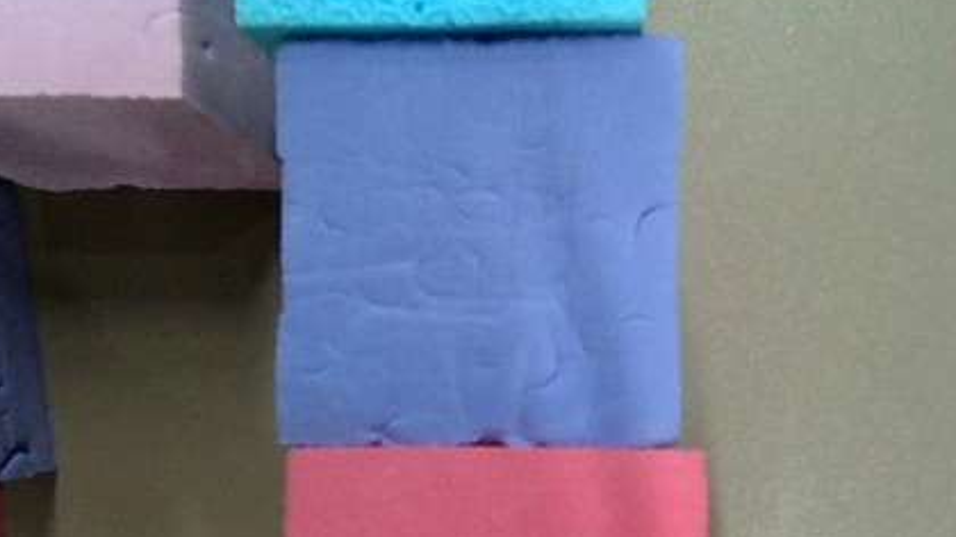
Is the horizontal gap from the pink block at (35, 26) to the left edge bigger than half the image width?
no

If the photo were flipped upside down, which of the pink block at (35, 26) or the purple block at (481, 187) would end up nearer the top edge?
the purple block

